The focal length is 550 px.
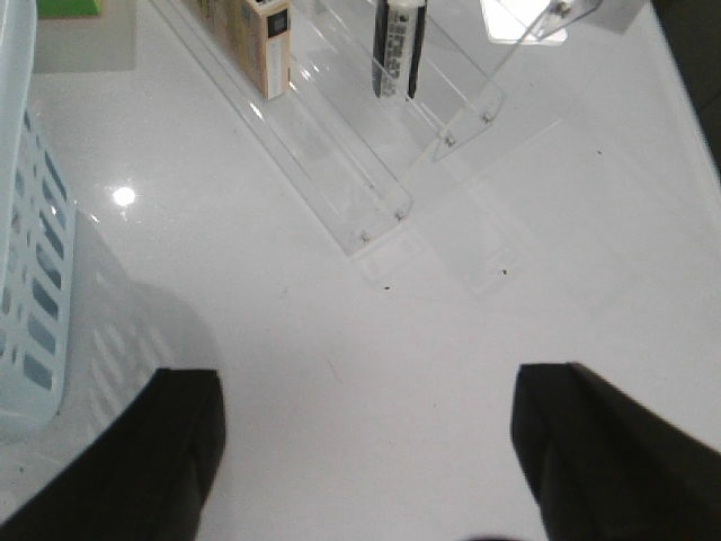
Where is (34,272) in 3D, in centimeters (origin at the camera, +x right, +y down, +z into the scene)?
(-16.3, 0.7, 28.2)

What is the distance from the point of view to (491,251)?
1.334 feet

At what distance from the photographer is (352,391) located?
0.355 meters

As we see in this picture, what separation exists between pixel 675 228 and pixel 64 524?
46.5 cm

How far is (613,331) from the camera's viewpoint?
39.3 centimetres

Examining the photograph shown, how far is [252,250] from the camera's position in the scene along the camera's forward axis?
385 mm

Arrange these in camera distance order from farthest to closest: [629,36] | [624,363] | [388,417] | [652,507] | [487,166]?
1. [629,36]
2. [487,166]
3. [624,363]
4. [388,417]
5. [652,507]

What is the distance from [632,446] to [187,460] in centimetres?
6.7

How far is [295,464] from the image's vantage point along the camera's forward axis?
334mm

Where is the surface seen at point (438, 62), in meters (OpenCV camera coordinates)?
(0.070, -0.166, 0.475)

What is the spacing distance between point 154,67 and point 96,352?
22.7cm

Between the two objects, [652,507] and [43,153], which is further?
[43,153]

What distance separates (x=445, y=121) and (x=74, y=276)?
296 mm

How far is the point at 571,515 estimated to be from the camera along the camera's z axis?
0.274 ft

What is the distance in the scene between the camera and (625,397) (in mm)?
94

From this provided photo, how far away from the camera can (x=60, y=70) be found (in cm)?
42.6

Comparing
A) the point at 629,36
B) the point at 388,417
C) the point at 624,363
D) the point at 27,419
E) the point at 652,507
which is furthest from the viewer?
the point at 629,36

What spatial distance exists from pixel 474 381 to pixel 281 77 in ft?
0.853

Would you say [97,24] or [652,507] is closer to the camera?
[652,507]

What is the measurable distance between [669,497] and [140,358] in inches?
12.91

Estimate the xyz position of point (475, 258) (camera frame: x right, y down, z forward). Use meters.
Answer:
(0.086, 0.001, 0.403)

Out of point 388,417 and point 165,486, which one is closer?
point 165,486

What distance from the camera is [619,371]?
0.382 metres
